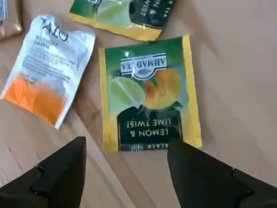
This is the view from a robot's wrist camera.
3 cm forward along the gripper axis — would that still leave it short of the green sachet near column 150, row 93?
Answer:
Yes
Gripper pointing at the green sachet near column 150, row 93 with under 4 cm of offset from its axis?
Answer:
Yes
